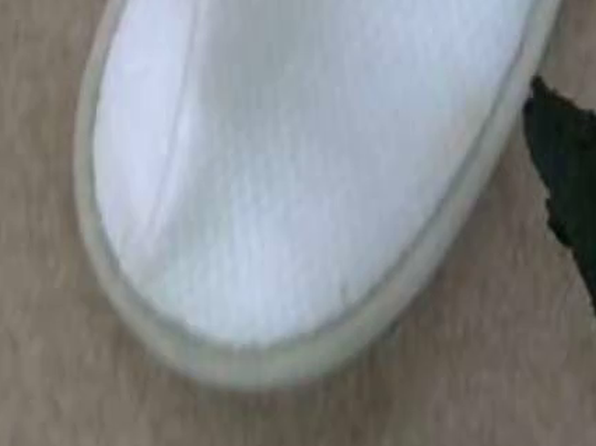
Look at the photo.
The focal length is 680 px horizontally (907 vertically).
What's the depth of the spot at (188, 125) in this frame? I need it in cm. 17.1 centimetres
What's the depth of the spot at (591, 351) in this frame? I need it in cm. 19.0 centimetres
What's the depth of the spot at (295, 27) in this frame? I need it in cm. 16.5 centimetres
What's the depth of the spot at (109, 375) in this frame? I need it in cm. 21.2 centimetres
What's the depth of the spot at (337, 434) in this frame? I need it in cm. 20.0 centimetres
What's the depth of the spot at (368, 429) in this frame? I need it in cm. 19.9 centimetres
